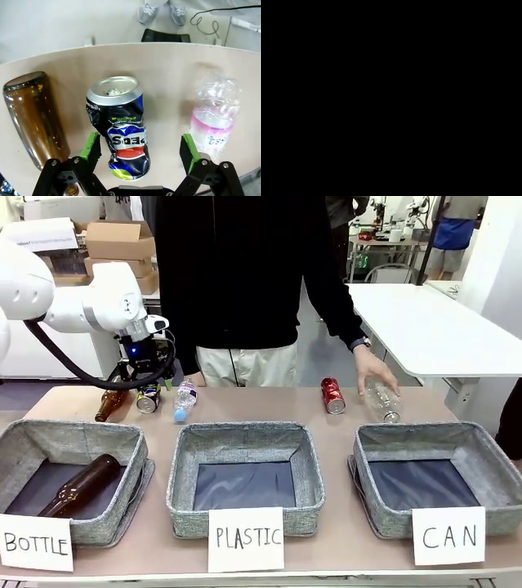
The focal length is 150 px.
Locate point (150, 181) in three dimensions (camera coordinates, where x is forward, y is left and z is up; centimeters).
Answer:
(23.7, -3.6, -14.6)

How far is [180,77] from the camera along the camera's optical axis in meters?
0.160

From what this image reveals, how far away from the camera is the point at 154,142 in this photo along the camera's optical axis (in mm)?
196

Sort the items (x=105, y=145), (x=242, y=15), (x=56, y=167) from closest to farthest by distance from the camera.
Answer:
(x=56, y=167) → (x=105, y=145) → (x=242, y=15)

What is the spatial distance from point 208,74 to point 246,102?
0.317ft

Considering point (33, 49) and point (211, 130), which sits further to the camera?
point (33, 49)

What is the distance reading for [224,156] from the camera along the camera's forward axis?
230 millimetres

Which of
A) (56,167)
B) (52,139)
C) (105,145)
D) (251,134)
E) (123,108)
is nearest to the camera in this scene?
(56,167)

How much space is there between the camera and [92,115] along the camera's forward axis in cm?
13.0

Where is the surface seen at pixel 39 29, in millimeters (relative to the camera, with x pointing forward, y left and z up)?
(810, 632, 491)

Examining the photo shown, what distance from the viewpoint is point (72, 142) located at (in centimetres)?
18.9

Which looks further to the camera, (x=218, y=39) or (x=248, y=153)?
(x=218, y=39)

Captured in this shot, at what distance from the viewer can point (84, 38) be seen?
87.6 cm

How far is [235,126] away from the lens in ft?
0.655

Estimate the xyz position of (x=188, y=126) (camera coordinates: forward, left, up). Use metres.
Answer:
(0.189, -0.079, -0.036)

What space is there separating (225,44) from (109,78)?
1188 millimetres

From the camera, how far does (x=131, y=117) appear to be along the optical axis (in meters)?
0.129

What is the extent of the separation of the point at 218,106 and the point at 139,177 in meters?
0.118

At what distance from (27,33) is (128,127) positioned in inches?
44.29

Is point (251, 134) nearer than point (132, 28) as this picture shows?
Yes

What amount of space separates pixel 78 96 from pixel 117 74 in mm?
52

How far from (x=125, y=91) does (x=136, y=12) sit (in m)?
0.889

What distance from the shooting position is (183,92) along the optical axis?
16.8cm
